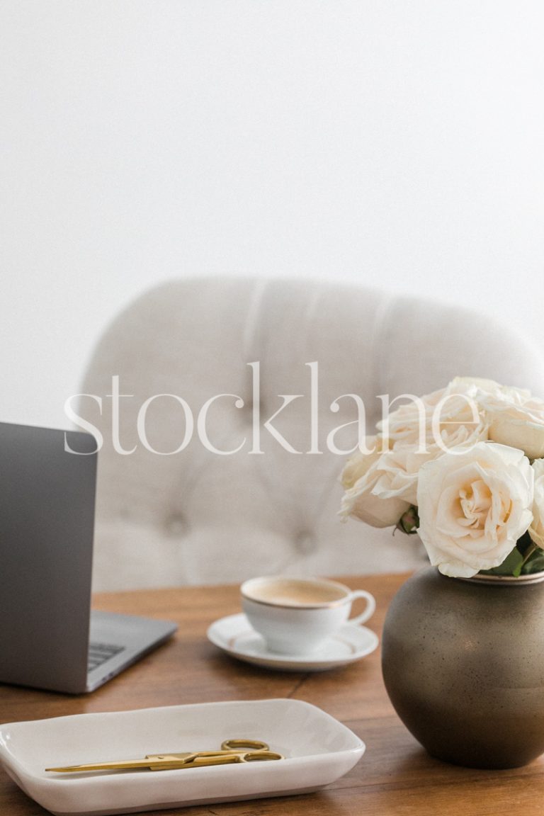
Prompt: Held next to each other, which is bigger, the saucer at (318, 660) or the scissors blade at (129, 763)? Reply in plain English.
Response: The saucer is bigger in reality.

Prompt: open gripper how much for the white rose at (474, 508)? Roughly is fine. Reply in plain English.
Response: Probably around 10 cm.

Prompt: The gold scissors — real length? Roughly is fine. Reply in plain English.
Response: Looks like 17 cm.

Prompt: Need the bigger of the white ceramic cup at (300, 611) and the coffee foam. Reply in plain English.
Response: It's the white ceramic cup.

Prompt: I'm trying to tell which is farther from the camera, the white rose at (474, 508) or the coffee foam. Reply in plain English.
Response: The coffee foam lies farther out.

